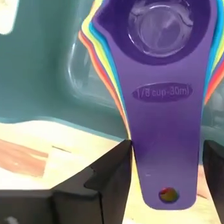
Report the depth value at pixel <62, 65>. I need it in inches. Depth: 7.1 in.
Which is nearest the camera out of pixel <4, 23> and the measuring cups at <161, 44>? That's the measuring cups at <161, 44>.
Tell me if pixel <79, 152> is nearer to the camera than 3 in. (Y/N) N.
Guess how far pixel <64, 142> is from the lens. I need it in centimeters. That's 19.5 cm.
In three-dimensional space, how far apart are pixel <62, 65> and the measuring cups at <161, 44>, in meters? Roughly 0.119 m in a straight line.
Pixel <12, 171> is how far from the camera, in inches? 8.4 in.
